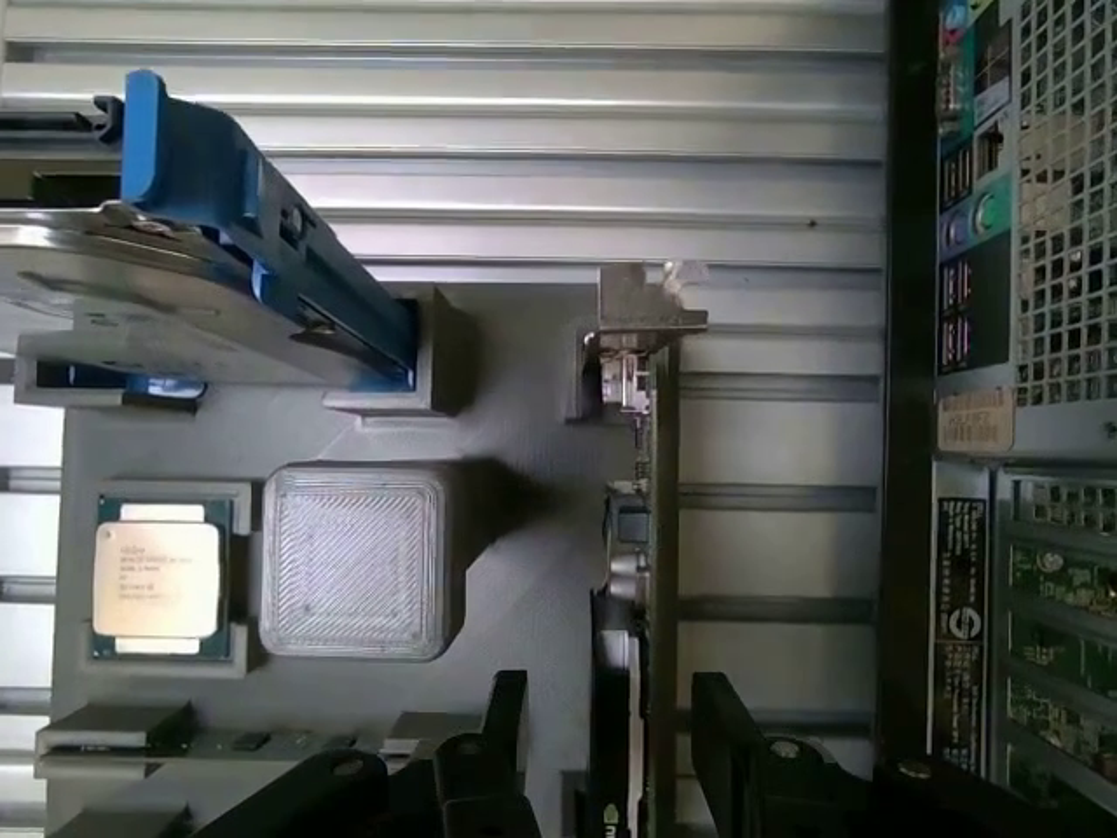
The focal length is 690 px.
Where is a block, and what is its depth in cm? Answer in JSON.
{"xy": [356, 557], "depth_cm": 9.9}
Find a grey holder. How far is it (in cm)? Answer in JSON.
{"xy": [522, 522], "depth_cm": 24.0}
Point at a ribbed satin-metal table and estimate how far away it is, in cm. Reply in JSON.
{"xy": [522, 103], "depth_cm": 25.4}
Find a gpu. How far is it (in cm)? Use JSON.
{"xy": [639, 522], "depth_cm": 16.7}
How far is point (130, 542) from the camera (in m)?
0.226
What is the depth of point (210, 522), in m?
0.229
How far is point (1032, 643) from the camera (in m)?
0.209
